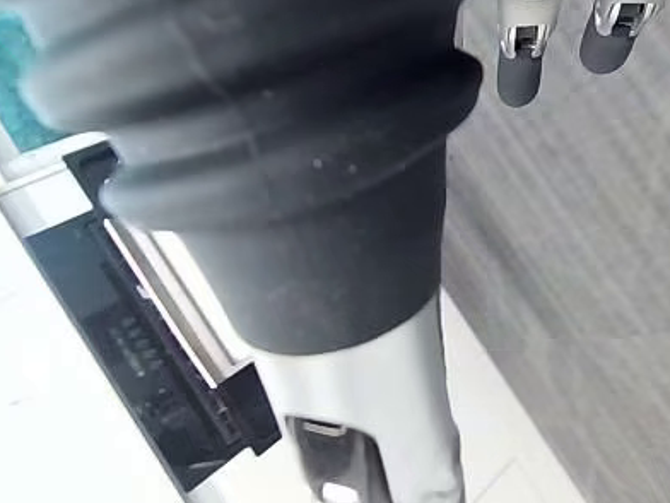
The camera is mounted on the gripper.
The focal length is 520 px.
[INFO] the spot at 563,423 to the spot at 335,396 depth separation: 37.6 inches
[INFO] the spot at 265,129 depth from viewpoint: 2.2 inches
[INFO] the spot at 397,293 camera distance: 2.7 inches
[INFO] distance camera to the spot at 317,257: 2.5 inches
